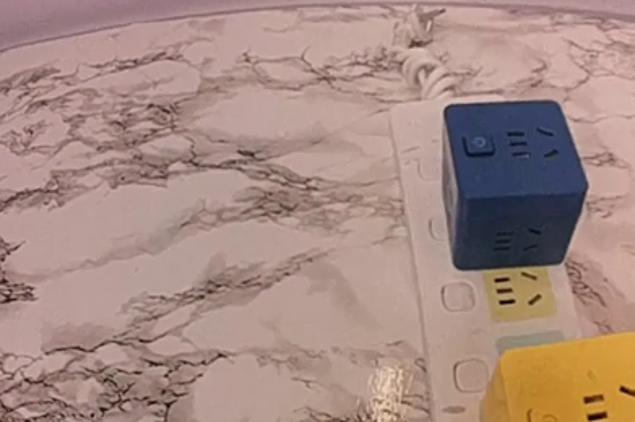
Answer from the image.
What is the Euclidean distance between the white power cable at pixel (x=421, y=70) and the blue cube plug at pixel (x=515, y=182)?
0.183 meters.
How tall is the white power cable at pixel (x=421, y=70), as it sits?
0.032 meters.
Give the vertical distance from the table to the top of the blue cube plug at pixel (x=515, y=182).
0.091 meters.
